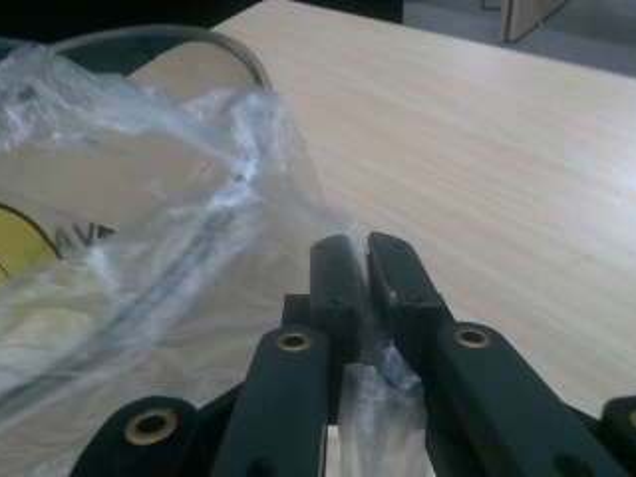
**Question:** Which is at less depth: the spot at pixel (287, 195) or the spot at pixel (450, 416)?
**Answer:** spot at pixel (450, 416)

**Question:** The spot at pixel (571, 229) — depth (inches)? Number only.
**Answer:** 10

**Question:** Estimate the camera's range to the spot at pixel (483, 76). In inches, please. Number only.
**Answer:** 15

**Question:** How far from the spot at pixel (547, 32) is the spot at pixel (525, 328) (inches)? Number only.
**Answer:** 69

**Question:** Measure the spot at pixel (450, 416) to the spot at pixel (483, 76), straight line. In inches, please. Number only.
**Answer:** 15

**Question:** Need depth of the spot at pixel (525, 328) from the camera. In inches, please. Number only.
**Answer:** 9

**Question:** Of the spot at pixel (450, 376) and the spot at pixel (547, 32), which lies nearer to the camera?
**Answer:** spot at pixel (450, 376)

